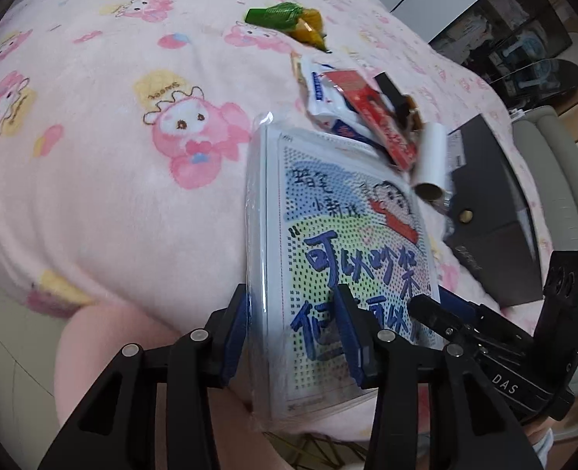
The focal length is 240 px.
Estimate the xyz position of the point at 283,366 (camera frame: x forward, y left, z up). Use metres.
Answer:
(0.111, 0.003, -0.069)

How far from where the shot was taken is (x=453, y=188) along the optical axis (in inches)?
11.07

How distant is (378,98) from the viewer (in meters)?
0.25

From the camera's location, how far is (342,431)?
141 millimetres

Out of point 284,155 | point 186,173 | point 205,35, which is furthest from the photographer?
point 205,35

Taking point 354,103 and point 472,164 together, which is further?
point 472,164

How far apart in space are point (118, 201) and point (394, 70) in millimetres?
619

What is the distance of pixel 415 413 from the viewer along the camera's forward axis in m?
0.04

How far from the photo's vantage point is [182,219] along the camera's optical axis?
0.405 feet

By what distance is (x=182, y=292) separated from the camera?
11.5 cm

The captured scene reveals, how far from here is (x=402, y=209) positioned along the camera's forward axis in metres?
0.20

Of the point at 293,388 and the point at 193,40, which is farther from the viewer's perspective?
the point at 193,40

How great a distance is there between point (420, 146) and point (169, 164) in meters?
0.29

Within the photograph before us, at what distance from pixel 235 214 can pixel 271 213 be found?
24 millimetres

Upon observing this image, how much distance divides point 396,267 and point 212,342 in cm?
14.6

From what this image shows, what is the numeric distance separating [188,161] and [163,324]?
9.7 cm

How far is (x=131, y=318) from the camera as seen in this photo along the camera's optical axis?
0.10 meters

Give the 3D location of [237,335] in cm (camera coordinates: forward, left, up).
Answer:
(9.0, 2.1, -4.1)

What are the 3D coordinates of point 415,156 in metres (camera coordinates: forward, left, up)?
(0.251, -0.154, 0.095)

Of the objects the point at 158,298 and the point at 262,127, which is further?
the point at 262,127

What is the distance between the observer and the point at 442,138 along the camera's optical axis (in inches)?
10.30

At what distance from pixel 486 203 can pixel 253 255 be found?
28.2 cm

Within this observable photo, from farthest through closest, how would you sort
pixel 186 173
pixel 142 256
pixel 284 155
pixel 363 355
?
pixel 284 155 > pixel 186 173 > pixel 142 256 > pixel 363 355
